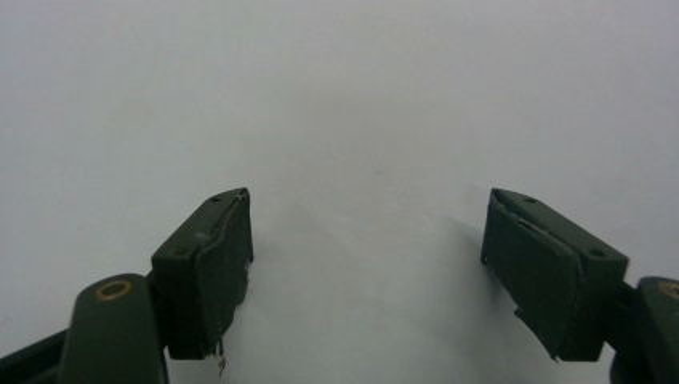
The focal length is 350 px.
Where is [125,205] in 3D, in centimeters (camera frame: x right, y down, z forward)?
(-8.7, 0.6, 14.1)

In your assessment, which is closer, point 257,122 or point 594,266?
point 594,266

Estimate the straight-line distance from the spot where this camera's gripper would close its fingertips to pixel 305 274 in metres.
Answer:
0.042

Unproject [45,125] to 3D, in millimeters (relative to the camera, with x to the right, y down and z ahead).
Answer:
(-125, -28, 147)

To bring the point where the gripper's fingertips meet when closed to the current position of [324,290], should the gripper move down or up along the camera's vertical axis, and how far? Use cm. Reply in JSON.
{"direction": "down", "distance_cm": 3.2}

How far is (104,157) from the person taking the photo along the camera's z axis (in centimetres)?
14.6

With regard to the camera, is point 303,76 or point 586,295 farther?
point 303,76

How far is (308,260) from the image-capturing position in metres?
0.138

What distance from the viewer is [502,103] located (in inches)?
6.28

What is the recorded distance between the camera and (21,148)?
14.4cm

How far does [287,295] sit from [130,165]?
85 millimetres

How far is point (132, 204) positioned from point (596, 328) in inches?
6.16

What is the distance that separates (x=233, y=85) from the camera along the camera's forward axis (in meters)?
0.156

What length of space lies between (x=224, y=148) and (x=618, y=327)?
14.0cm

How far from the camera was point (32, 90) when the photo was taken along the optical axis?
149mm

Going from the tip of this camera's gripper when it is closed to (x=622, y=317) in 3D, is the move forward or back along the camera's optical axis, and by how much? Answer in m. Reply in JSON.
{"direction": "back", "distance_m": 0.043}

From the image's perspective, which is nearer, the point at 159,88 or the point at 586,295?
the point at 586,295

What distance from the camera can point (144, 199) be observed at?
14.2cm

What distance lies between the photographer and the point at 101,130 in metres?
0.149

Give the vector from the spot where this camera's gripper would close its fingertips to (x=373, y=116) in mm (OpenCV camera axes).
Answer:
(7, -40, 44)

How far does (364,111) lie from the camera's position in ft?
0.513

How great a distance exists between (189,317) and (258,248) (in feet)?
0.213

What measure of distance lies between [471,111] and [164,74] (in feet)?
0.460

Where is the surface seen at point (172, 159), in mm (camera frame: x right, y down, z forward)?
(-70, -14, 147)

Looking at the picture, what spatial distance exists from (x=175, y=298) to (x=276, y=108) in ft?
0.334
